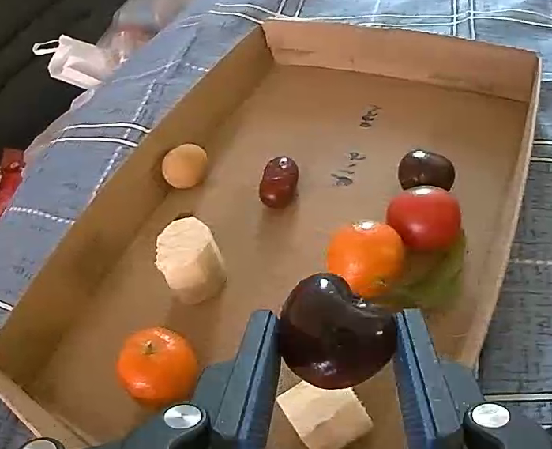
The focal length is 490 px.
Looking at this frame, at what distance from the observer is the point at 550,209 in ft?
0.737

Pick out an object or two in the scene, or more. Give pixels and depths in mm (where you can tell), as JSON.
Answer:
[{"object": "dark plum", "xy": [335, 331], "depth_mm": 111}, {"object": "cardboard tray", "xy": [516, 153]}]

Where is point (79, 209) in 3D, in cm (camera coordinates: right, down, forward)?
(-12.8, -0.8, 30.0)

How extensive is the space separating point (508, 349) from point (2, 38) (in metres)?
1.111

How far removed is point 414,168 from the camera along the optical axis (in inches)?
9.24

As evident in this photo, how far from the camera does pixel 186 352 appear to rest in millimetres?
206

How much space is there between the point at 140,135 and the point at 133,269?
11.1cm

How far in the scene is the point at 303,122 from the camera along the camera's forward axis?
0.311 metres

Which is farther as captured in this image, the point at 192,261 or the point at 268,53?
the point at 268,53

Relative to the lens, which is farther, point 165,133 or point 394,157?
point 165,133

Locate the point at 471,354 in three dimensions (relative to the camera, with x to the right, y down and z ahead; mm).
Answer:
(68, 47, 159)

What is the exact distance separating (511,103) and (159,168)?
0.224 metres

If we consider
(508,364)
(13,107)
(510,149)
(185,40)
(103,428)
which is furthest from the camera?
(13,107)

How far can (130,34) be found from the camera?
2.827 feet

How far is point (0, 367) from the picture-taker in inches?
8.67

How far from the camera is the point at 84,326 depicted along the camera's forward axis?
0.254m

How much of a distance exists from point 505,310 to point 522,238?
0.042 m

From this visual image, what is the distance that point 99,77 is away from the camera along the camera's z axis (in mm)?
866
